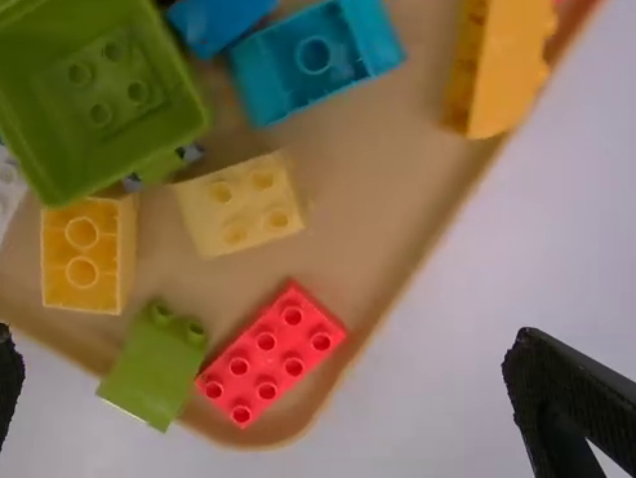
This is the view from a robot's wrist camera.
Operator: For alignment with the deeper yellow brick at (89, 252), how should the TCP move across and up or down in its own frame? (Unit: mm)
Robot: The alignment correction needed for the deeper yellow brick at (89, 252) in the tool frame is 68 mm to the left and 43 mm down.
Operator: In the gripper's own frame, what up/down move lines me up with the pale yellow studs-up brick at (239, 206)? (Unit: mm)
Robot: Go 23 mm down.
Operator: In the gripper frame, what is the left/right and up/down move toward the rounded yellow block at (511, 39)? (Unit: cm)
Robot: It's 8.1 cm to the right and 4.0 cm up in the gripper's frame.
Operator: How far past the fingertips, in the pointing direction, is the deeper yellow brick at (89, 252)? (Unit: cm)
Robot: Roughly 9.5 cm ahead of the tips.
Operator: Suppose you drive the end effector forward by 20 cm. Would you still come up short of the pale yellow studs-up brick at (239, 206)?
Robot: nope
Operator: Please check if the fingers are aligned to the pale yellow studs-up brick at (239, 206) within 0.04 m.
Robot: yep
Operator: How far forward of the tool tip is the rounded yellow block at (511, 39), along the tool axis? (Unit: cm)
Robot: 9.4 cm ahead.
